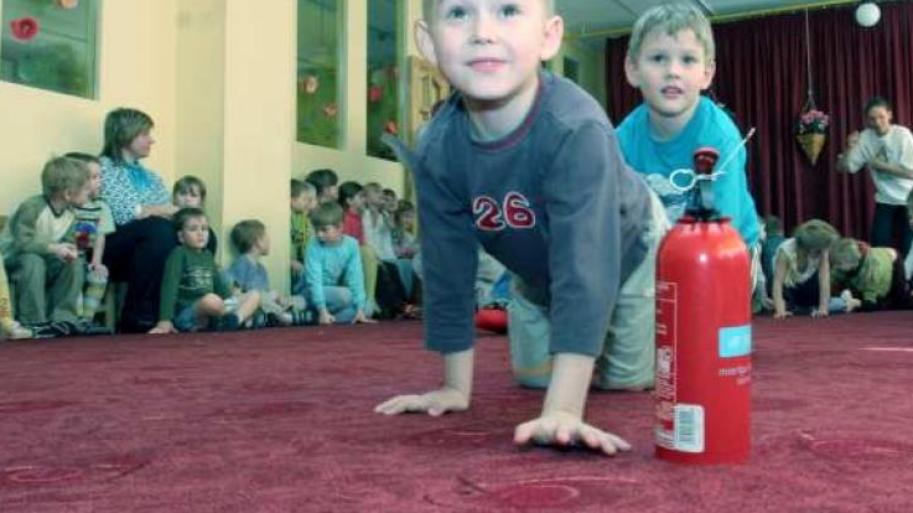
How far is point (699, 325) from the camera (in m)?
0.962
